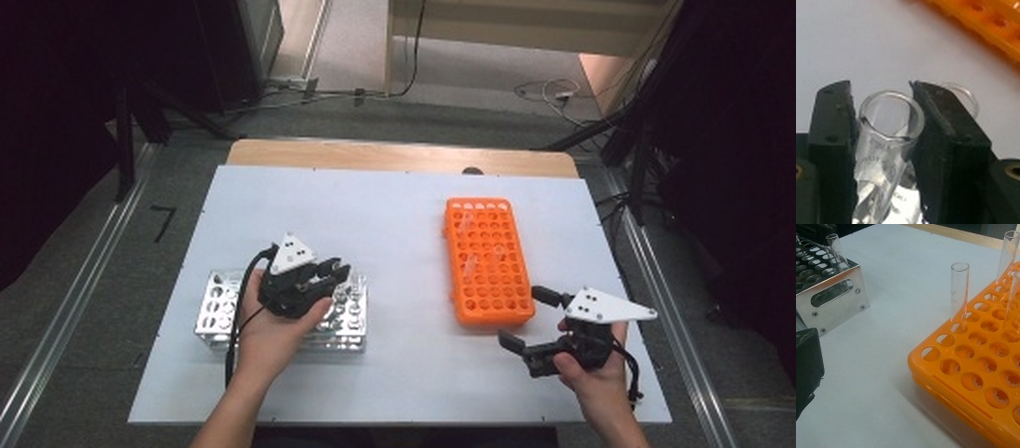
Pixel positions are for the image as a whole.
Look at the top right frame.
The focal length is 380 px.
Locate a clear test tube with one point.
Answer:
(884, 148)

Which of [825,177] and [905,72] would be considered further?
[905,72]

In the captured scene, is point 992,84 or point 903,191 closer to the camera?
point 903,191

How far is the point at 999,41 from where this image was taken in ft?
0.96

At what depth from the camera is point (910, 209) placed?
4.36 inches

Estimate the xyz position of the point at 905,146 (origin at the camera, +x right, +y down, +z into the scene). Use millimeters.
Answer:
(-1, 8, 89)

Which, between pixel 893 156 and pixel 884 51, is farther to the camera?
pixel 884 51

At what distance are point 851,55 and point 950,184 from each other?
21.0 centimetres

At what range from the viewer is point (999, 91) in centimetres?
28.8

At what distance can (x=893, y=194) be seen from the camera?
0.10 m

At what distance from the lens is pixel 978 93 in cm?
28.2

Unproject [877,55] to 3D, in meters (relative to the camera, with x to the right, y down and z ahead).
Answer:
(-0.024, -0.042, 0.284)

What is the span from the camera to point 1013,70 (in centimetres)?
30.6

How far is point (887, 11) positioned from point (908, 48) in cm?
4.6

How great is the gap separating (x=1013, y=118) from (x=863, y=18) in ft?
0.45

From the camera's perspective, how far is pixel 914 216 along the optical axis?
109 mm

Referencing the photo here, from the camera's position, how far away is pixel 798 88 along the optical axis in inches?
9.67

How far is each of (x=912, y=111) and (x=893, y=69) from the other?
0.19 meters
